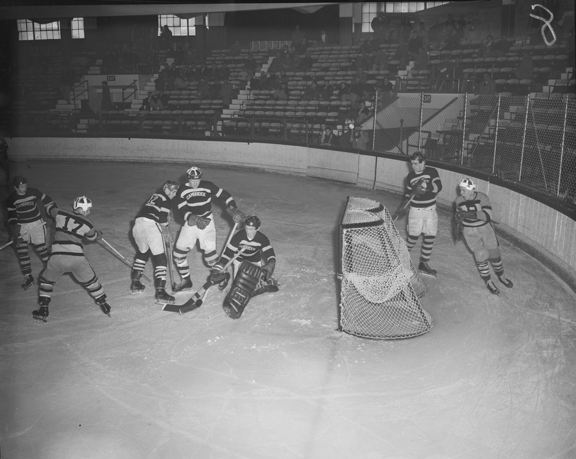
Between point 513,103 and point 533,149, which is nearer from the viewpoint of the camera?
point 533,149

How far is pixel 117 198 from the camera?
13.3 meters

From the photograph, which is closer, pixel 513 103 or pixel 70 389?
pixel 70 389

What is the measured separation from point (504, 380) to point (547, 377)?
1.48 ft

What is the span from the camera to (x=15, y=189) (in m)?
7.98

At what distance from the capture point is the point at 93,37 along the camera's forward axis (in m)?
24.3

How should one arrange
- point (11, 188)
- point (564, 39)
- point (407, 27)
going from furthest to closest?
point (407, 27) > point (564, 39) > point (11, 188)

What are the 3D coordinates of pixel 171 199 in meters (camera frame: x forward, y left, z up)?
(8.02, 1.60, 0.41)

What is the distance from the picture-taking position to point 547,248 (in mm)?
8925

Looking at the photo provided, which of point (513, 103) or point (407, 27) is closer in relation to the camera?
point (513, 103)

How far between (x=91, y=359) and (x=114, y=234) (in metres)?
4.55

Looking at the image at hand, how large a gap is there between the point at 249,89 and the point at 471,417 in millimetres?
16767

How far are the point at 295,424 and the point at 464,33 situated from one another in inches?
691

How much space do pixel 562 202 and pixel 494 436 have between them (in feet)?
15.8

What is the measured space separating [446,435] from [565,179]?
6068mm

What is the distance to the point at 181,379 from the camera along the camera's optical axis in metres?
5.95

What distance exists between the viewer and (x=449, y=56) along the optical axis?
58.1 ft

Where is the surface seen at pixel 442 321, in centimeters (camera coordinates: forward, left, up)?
(713, -189, -113)

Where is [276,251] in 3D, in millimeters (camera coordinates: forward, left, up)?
(9671, 191, -374)

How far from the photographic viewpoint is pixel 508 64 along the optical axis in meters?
16.2

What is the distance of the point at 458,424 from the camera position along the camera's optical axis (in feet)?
17.2

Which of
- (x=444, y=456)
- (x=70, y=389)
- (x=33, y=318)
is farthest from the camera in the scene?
(x=33, y=318)

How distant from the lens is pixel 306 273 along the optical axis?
8698 millimetres
